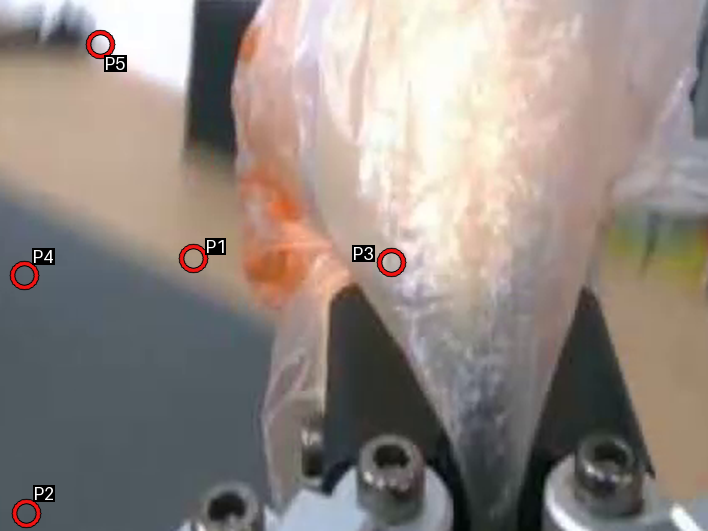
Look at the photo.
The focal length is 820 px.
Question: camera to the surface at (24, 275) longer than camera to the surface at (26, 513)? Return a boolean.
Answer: true

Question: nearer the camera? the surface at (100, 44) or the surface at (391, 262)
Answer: the surface at (391, 262)

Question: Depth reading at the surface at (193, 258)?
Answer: 45.3cm

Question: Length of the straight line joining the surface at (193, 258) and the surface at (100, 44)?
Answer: 35.6cm

